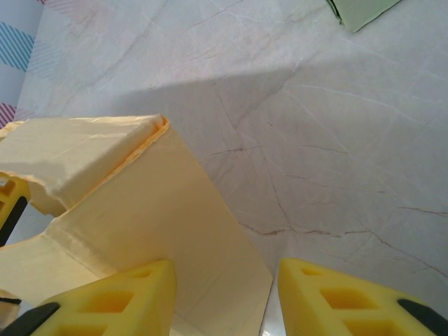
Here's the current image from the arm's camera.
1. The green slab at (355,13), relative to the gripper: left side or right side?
right
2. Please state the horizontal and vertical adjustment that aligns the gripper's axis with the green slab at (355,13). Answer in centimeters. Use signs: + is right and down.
(6.1, -8.1)
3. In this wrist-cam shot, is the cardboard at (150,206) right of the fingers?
no
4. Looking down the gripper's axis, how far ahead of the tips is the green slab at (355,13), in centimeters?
7.8
